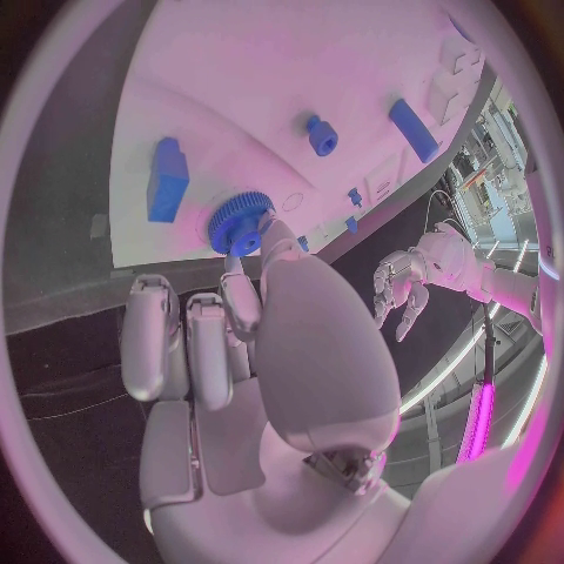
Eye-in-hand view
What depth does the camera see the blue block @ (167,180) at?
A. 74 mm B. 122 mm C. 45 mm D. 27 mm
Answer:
C
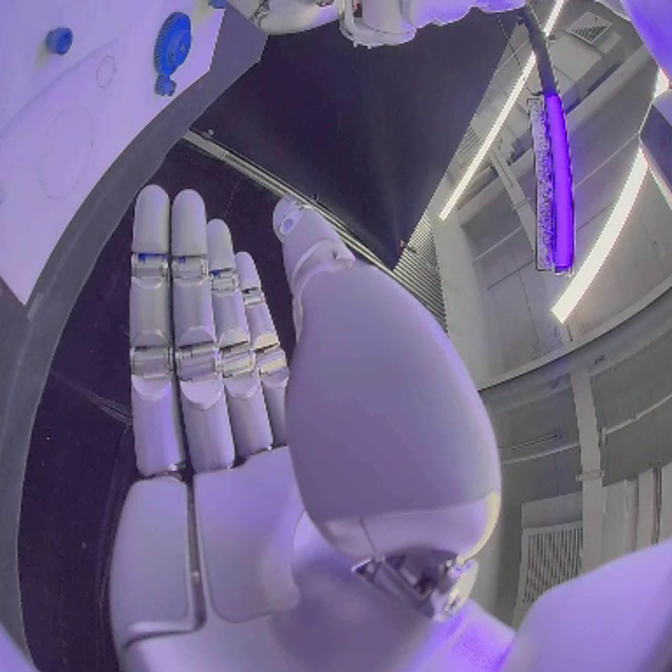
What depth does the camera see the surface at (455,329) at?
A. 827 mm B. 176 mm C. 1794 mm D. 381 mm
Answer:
C
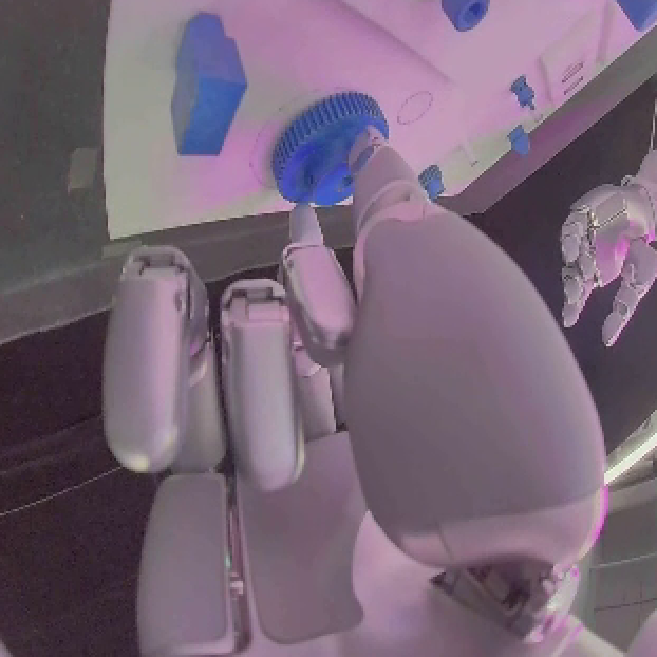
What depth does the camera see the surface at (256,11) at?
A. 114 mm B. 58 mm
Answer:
B
